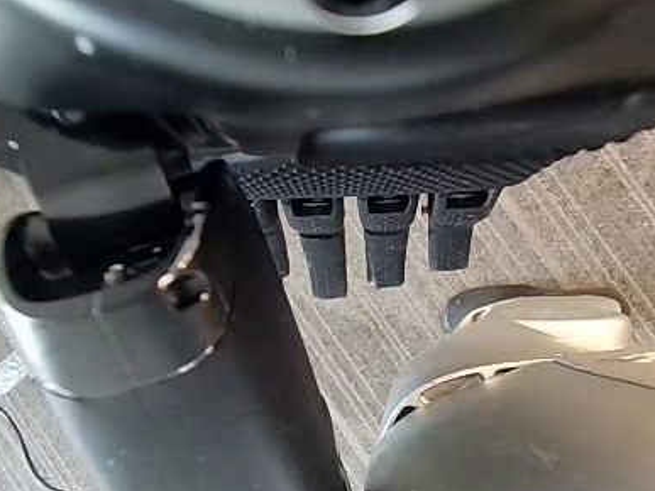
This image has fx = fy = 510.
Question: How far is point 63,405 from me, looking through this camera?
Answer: 2.4 in

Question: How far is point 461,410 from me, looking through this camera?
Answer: 5.2 in

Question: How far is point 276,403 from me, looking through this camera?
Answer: 2.7 in

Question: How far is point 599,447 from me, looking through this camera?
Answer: 4.0 in

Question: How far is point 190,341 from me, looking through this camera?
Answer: 2.4 in

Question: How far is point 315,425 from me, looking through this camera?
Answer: 3.0 in

